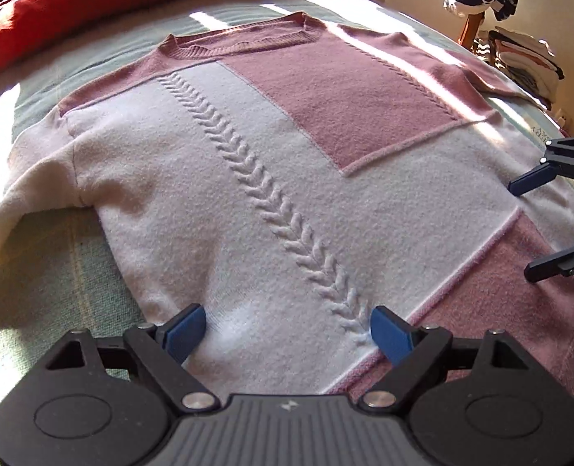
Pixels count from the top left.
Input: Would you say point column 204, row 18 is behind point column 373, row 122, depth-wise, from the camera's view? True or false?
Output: True
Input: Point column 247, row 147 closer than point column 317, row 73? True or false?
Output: True
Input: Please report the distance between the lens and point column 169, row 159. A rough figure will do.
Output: Roughly 19 centimeters
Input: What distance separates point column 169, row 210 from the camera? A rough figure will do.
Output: Roughly 17 centimeters
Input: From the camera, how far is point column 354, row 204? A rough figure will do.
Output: Roughly 19 centimeters
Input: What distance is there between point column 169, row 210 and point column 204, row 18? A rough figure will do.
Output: Roughly 38 centimeters
